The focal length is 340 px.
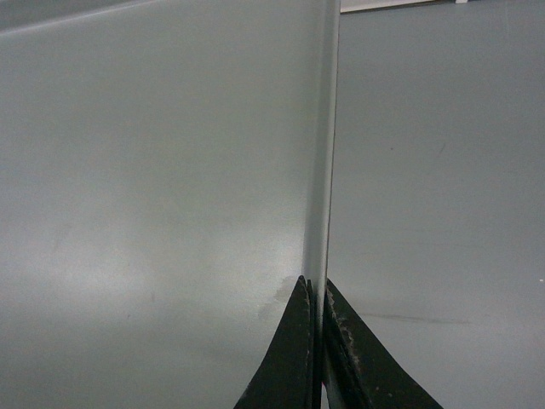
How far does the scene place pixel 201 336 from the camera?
4.31 inches

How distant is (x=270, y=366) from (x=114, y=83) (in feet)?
0.538

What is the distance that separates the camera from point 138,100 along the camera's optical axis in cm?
16.2

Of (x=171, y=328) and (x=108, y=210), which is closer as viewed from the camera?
(x=171, y=328)

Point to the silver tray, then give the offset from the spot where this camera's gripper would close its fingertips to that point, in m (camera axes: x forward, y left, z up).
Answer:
(154, 169), offset (0.040, 0.060, 0.040)

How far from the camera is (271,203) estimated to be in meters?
0.121

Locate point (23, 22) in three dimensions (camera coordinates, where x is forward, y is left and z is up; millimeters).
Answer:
(221, 165, 123)

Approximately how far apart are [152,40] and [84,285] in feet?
0.415

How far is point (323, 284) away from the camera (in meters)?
0.091

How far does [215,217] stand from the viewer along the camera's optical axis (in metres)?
0.125

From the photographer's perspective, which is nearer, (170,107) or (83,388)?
(83,388)

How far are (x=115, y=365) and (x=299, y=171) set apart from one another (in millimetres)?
91

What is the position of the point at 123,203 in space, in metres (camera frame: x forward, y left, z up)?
(0.139, 0.063, 0.003)

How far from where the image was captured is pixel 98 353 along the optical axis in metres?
0.118

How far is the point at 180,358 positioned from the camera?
4.29 inches

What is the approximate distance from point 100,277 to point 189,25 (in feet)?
0.423

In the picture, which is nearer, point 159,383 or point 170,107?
point 159,383

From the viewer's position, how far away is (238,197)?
0.125m
